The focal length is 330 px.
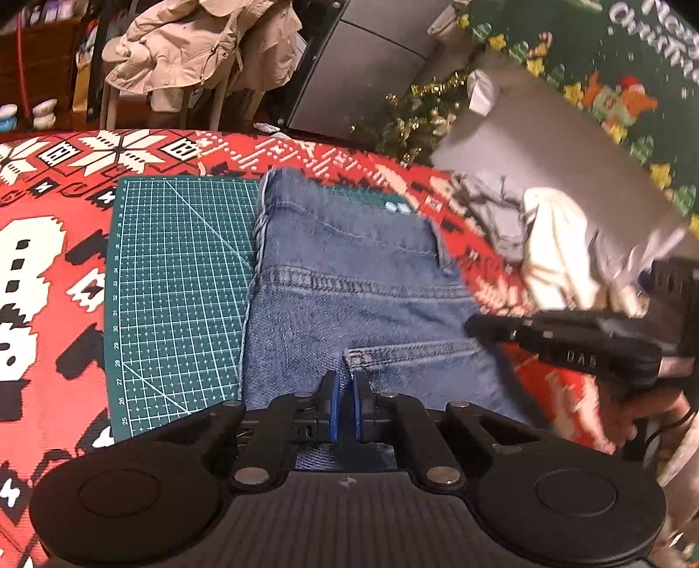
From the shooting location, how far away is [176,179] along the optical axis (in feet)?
0.717

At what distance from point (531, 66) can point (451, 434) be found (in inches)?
48.13

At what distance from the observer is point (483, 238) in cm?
40.0

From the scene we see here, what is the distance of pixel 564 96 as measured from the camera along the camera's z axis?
691 millimetres

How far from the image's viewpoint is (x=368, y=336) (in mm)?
183

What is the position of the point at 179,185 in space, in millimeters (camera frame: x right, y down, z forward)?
(-133, -94, 216)

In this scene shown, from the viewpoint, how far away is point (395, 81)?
4.172 ft

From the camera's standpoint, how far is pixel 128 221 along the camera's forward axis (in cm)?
17.7

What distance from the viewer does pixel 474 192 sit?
40.5 cm

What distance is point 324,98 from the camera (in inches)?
49.58

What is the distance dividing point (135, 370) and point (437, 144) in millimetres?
1505

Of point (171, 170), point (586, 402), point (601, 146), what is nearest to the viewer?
point (171, 170)

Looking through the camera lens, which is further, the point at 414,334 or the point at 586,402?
the point at 586,402

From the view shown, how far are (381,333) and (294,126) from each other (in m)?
1.477

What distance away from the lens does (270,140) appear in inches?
12.39

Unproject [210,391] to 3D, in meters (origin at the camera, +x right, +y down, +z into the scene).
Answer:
(-0.069, 0.042, 0.147)

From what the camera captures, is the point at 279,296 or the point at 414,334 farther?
the point at 414,334

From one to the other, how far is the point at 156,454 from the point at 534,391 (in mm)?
302

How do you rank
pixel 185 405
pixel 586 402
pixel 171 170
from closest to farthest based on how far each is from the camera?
1. pixel 185 405
2. pixel 171 170
3. pixel 586 402

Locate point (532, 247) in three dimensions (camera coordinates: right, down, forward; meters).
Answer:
(0.236, -0.076, 0.368)

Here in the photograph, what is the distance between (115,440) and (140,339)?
0.181 feet

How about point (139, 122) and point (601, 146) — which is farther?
point (139, 122)

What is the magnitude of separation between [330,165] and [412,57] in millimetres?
1342
